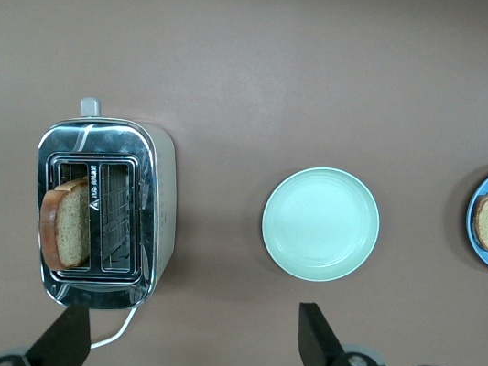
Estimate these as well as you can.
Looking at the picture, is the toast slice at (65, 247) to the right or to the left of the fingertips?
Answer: left
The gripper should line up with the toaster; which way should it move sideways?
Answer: left
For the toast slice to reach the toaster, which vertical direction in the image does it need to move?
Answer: up
